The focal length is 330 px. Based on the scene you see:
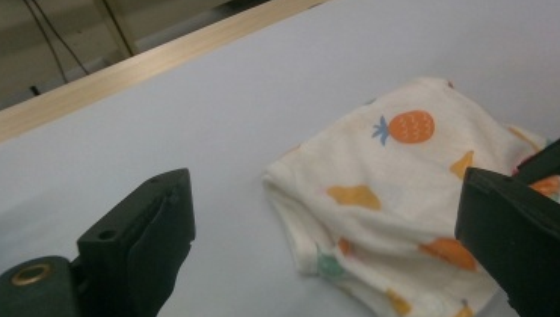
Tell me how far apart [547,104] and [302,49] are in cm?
20.5

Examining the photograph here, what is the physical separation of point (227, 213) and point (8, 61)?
1273mm

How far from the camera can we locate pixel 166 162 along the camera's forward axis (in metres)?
0.237

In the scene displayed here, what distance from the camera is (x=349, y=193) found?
16.9cm

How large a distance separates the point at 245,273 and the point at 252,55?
0.221m

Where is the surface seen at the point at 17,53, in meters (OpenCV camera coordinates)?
(-0.849, -0.339, 1.091)

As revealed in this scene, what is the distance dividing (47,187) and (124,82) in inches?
6.36

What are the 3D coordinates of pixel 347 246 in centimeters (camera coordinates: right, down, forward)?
(3.3, 4.3, 15.7)

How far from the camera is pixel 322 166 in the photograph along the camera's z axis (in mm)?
185

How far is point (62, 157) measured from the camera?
0.254 metres

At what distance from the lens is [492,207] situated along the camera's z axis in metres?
0.079

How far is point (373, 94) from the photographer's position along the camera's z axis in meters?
0.261

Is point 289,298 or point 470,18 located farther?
point 470,18

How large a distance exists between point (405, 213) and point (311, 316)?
67 mm

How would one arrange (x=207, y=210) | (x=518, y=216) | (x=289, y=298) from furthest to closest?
(x=207, y=210) → (x=289, y=298) → (x=518, y=216)

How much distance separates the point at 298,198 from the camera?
0.178 metres

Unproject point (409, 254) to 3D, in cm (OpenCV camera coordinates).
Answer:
(5.8, 4.3, 14.2)

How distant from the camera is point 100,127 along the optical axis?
273 mm

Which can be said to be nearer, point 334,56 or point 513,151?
point 513,151

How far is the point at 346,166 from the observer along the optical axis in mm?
184

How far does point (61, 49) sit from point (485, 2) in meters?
1.289

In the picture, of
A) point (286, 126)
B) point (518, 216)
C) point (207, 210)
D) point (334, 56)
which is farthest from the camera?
point (334, 56)

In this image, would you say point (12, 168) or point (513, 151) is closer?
point (513, 151)
